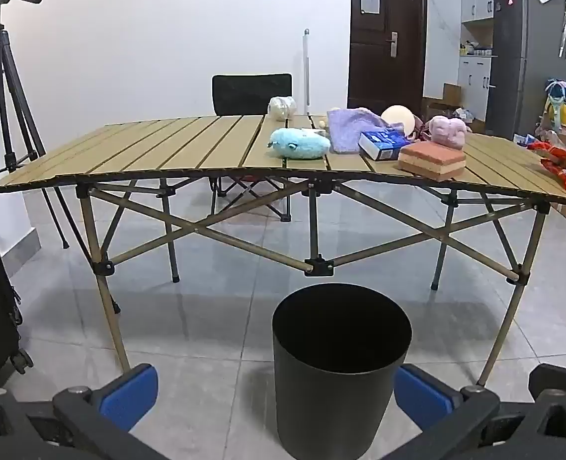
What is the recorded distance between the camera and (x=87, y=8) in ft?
5.94

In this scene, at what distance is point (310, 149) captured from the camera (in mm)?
528

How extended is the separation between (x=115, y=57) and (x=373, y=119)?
200.8 centimetres

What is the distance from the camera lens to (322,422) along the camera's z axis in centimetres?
51.2

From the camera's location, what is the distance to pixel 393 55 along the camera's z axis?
3985 mm

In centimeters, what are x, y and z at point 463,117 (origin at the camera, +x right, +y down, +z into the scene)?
(195.1, -126.8, 358.1)

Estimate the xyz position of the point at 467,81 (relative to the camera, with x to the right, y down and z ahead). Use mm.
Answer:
(2159, -1811, 3757)

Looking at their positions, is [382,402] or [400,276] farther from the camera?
[400,276]

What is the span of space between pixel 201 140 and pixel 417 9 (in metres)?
4.33

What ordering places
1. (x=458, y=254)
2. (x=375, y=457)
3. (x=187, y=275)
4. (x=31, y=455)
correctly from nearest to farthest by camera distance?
(x=31, y=455) → (x=375, y=457) → (x=187, y=275) → (x=458, y=254)

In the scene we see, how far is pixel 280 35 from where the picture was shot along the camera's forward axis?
1.93 m

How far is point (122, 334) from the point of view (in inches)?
35.69

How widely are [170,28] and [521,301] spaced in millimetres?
2214

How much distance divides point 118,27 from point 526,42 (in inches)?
115.79

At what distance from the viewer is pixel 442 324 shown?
961 mm

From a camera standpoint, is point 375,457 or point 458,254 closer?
point 375,457

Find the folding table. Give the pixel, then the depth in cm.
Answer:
(160, 153), 59.6 cm

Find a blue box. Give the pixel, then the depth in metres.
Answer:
[383,143], 0.546 metres

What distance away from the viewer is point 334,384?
46.3 centimetres
